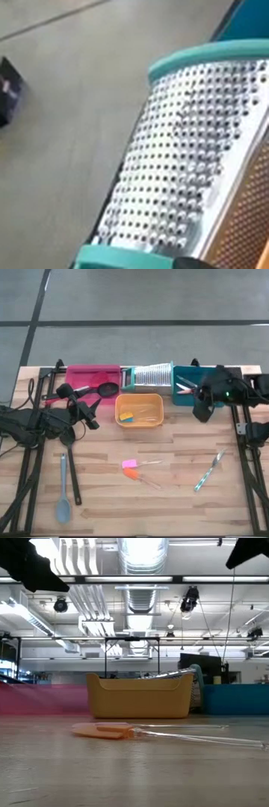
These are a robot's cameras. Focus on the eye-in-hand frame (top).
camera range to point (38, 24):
417 cm
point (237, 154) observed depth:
40 cm
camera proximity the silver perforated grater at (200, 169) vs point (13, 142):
the silver perforated grater at (200, 169)
